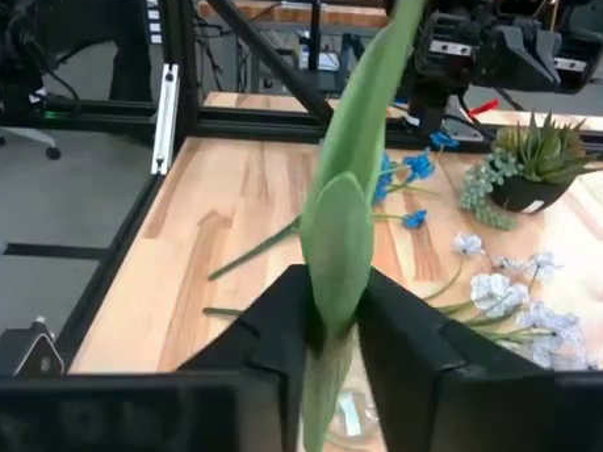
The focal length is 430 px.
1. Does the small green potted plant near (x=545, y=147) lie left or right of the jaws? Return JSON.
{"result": "right"}
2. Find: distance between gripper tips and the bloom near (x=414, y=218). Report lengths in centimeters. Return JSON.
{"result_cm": 39.7}
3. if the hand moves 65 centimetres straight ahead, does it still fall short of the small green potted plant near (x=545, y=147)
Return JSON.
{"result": false}
